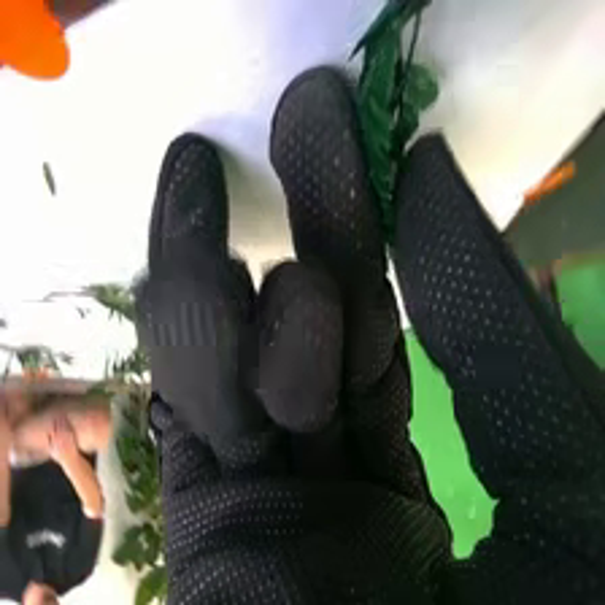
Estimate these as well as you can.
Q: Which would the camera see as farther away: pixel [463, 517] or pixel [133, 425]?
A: Pixel [133, 425].
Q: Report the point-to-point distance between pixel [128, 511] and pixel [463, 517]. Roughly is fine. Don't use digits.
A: Two hundred sixty-six centimetres.
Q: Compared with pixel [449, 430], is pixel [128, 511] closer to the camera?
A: No.
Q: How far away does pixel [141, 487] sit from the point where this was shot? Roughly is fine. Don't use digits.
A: Two hundred sixty-three centimetres.
